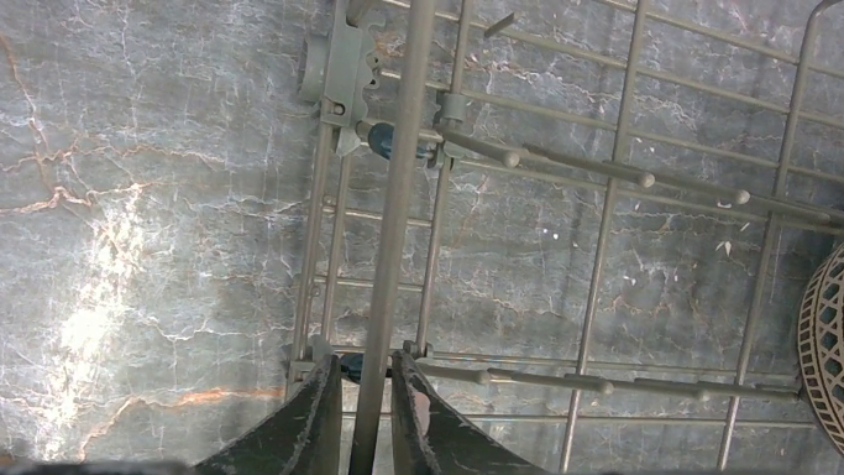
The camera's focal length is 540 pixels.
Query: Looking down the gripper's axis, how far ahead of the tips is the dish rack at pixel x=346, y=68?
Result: 0.152 m.
